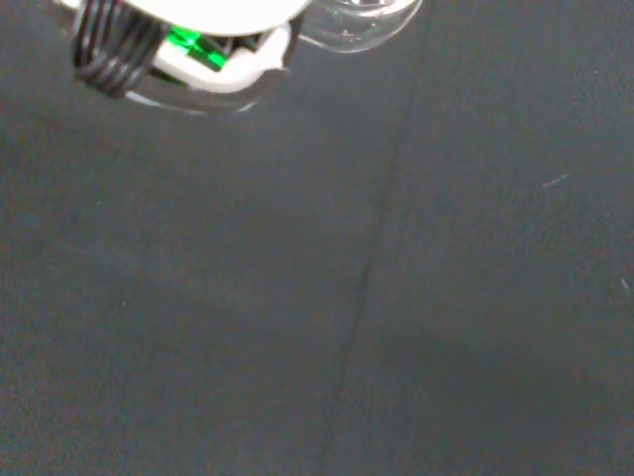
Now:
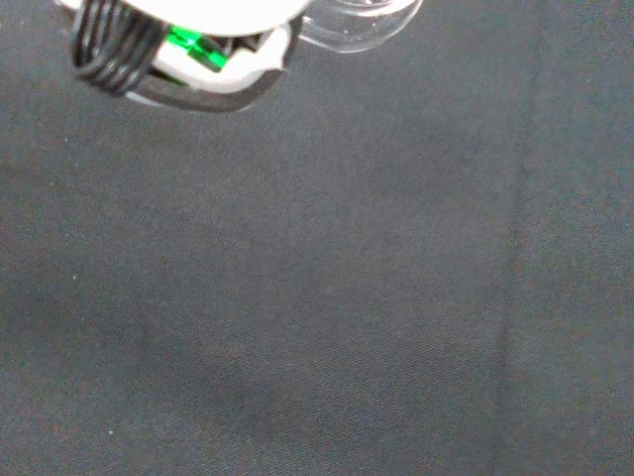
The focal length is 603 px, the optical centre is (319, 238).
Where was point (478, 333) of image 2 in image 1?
[355, 265]
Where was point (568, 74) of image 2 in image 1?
[433, 98]
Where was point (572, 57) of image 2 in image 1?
[438, 85]
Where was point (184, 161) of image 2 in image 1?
[173, 128]
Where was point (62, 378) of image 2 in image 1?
[92, 267]
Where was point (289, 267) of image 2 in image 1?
[241, 210]
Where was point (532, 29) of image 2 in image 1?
[415, 61]
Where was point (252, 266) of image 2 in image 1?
[216, 207]
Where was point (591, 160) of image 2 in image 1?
[439, 160]
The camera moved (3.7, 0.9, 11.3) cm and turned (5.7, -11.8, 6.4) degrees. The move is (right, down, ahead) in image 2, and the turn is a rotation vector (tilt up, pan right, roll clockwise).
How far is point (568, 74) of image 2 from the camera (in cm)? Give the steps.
Match in image 1: (433, 98)
Lens distortion: small
Corrected for the turn = (433, 98) rotated by (-5.7, 11.8, -6.4) degrees = (551, 134)
Disparity in y = 134 - 74 = 60 px
Pixels from centre = 134 - 238 = -104 px
Depth = (focal length × move down - pixels from centre × move ahead) / disparity = (603 × 0.9 - (-104) × 11.3) / 60 = (542.7 - (-1175.2)) / 60 = 1717.9 / 60 = 28.6 cm
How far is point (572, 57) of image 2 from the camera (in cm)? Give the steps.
Match in image 1: (438, 85)
Lens distortion: small
Corrected for the turn = (438, 85) rotated by (-5.7, 11.8, -6.4) degrees = (554, 120)
Disparity in y = 120 - 57 = 63 px
Pixels from centre = 120 - 238 = -118 px
Depth = (focal length × move down - pixels from centre × move ahead) / disparity = (603 × 0.9 - (-118) × 11.3) / 63 = (542.7 - (-1333.4)) / 63 = 1876.1 / 63 = 29.8 cm
